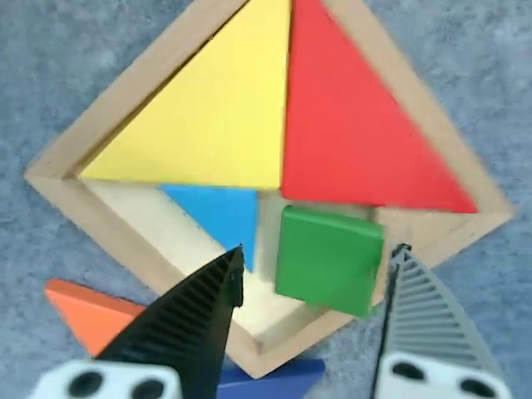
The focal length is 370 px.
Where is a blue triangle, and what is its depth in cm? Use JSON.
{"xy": [221, 213], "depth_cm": 13.2}
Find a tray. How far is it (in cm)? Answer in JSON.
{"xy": [62, 187], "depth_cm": 13.1}
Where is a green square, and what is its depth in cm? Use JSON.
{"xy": [328, 259], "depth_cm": 13.1}
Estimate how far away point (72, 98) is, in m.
0.129
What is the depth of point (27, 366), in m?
0.171
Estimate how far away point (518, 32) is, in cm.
11.8
